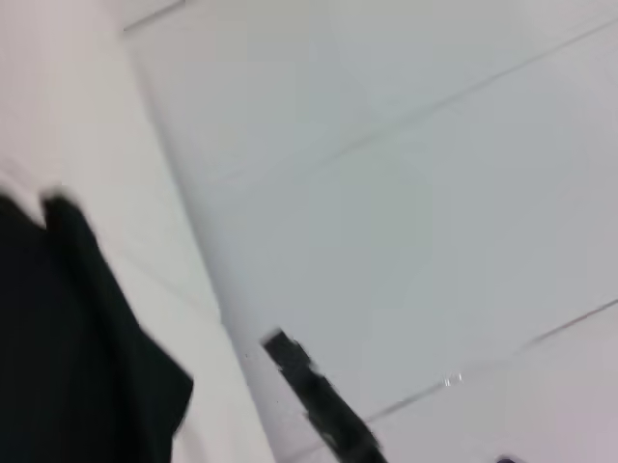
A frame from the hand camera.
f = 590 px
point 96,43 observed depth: 764 millimetres
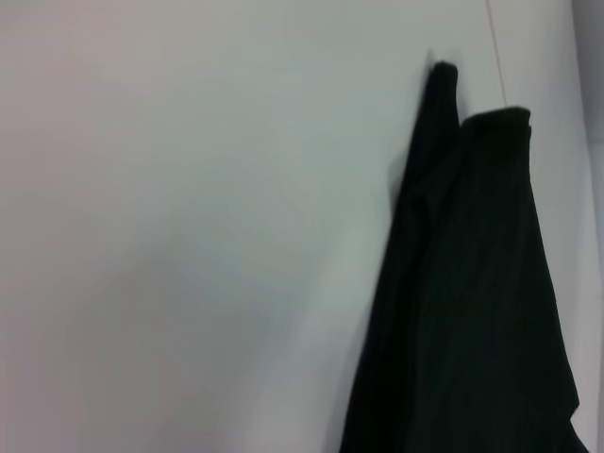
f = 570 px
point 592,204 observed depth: 1086 millimetres
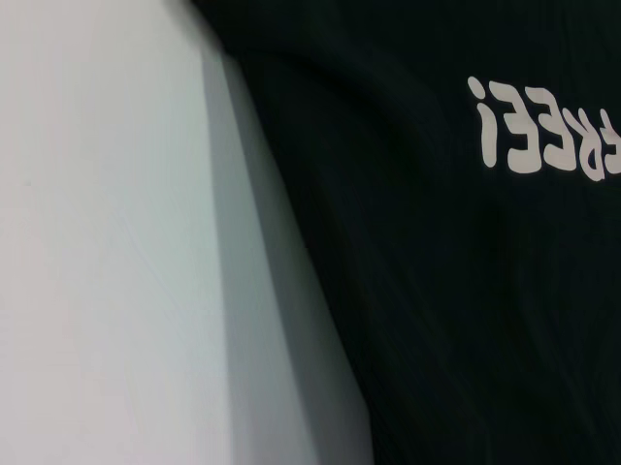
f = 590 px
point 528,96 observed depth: 344 millimetres
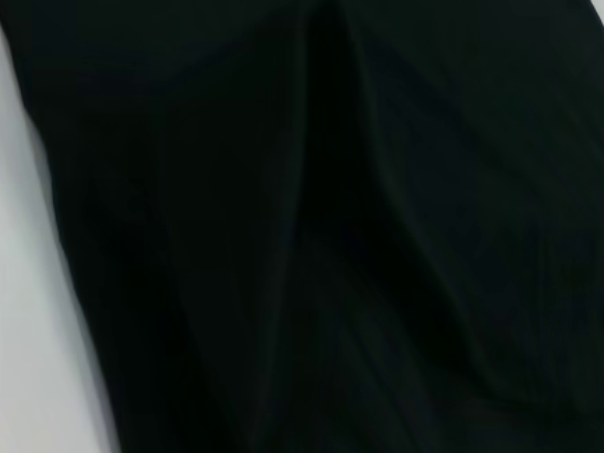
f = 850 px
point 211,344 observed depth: 229 millimetres
